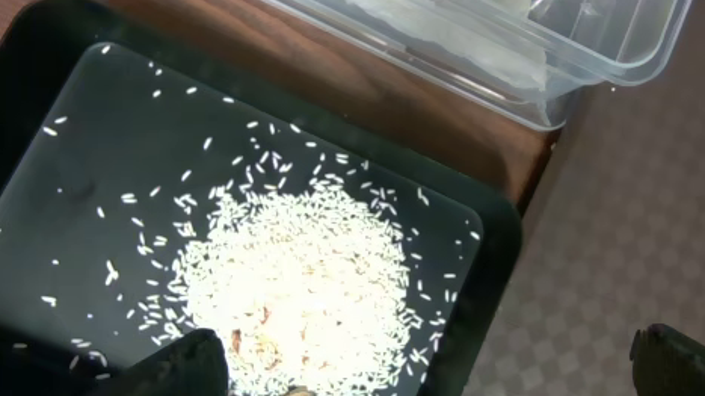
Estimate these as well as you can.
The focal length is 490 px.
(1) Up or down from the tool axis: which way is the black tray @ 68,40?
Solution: It's up in the gripper's frame.
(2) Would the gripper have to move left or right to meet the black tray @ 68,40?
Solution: Confirmed: left.
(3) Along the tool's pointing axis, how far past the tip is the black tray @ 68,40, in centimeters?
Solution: 19.2 centimeters.
